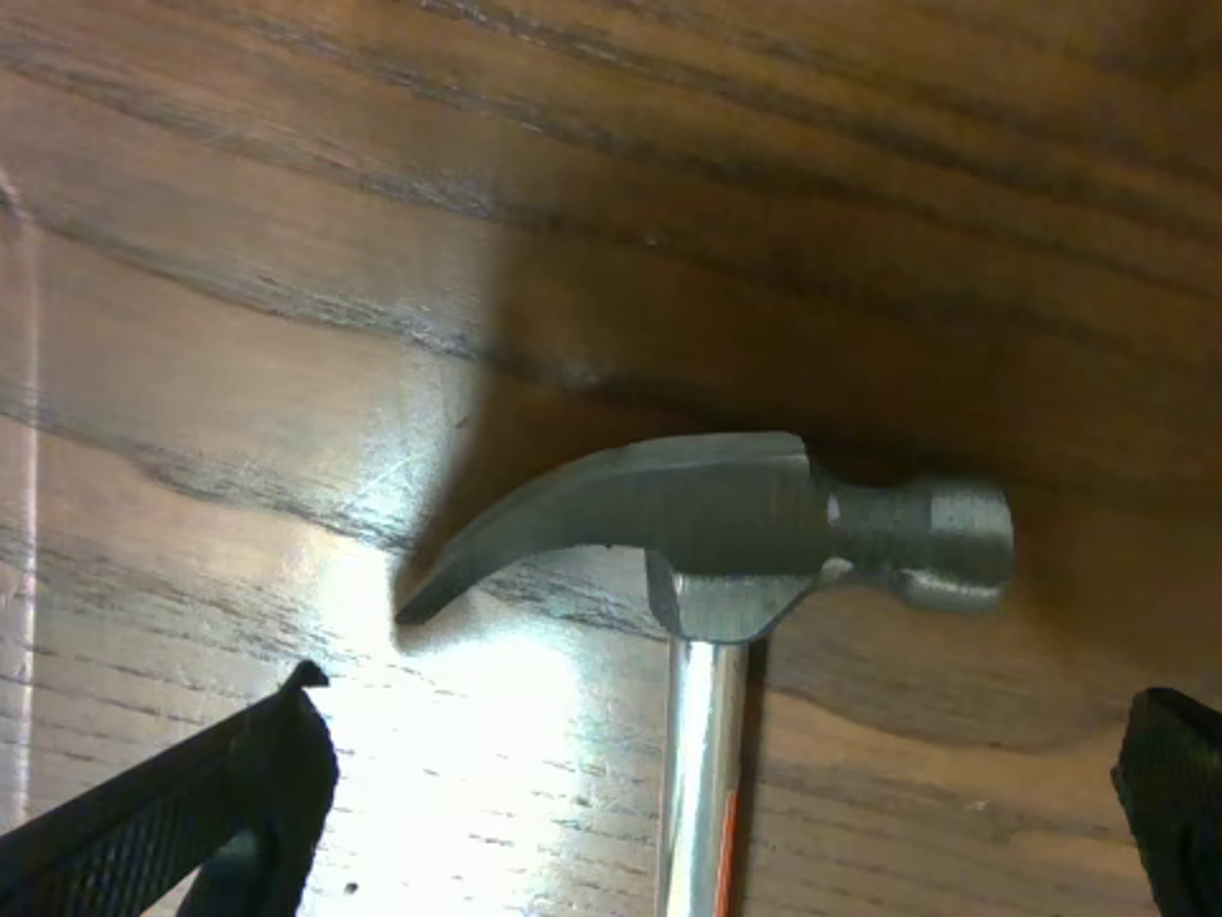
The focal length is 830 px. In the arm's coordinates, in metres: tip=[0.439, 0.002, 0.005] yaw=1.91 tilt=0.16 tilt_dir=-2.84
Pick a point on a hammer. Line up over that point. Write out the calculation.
Hammer: pixel (752, 520)
Going straight down, the gripper lands at: (716, 687)
Gap right in the picture: about 0.004 m
Gap up in the picture: about 0.028 m
Picture right, in the arm's axes = (cos(yaw), sin(yaw)) = (cos(1.91), sin(1.91)) = (-0.333, 0.943)
Picture up, in the arm's axes = (-sin(yaw), cos(yaw)) = (-0.943, -0.333)
Move = gap right * picture right + gap up * picture up = 0.004 * (-0.333, 0.943) + 0.028 * (-0.943, -0.333) = (-0.028, -0.006) m
Target = tip + move = (0.439, 0.002) + (-0.028, -0.006) = (0.411, -0.004) m
Length of the move = sqrt((-0.028)^2 + (-0.006)^2) = 0.029 m
Lined up before the move (within 0.02 m)? 0.029 >= 0.02, so no
